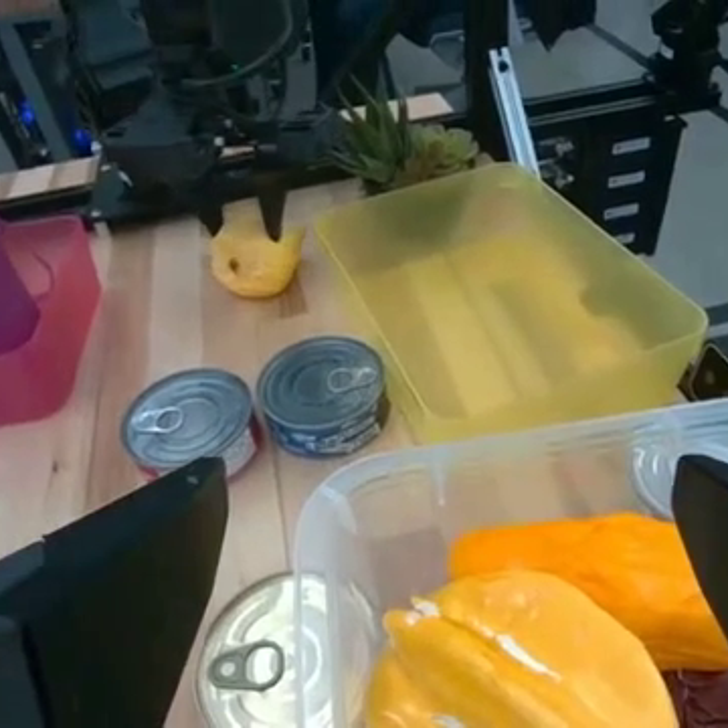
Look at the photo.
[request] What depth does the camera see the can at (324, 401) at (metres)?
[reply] 0.424 m
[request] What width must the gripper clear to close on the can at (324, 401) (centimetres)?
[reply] 8.0 cm
